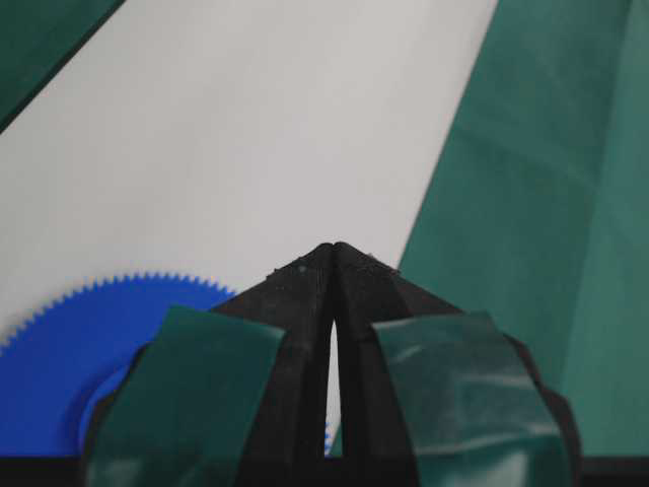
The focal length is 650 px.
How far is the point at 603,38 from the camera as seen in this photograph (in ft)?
1.801

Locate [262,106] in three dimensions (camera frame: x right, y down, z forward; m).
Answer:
(-0.032, -0.084, 0.405)

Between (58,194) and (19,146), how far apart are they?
0.120ft

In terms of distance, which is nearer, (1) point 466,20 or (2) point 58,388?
(2) point 58,388

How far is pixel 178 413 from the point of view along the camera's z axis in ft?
0.225

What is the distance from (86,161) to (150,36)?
10.7 cm

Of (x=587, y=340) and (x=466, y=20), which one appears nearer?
(x=587, y=340)

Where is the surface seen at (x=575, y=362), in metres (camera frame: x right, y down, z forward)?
(0.151, 0.071, 0.371)

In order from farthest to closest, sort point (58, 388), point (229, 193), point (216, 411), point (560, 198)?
point (560, 198) → point (229, 193) → point (58, 388) → point (216, 411)

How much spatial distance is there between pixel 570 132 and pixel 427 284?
19.2 cm

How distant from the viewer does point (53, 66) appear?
378 mm

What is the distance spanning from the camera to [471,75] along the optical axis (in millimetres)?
476

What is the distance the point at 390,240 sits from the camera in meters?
0.379

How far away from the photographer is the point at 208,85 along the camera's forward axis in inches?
15.79

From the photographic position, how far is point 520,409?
0.225ft

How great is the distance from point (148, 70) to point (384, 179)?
0.524 ft

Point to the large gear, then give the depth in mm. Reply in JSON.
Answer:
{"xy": [71, 346], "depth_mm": 284}

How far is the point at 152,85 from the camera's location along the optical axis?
389 millimetres
